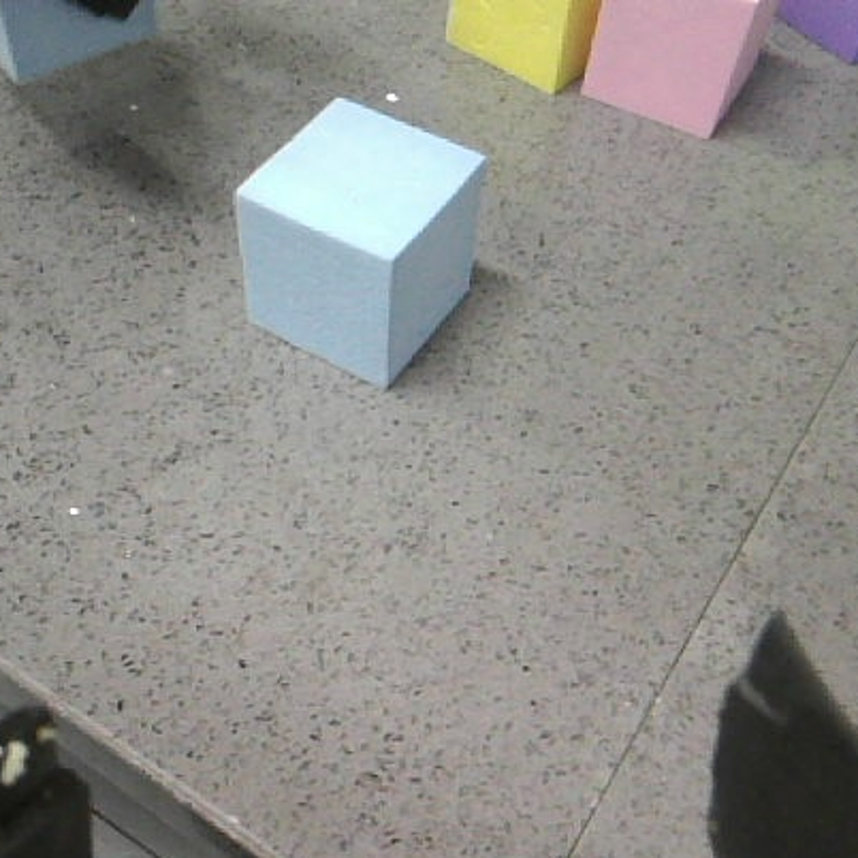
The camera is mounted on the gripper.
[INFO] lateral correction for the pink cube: right
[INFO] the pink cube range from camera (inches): 17.1
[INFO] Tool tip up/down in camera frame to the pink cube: up
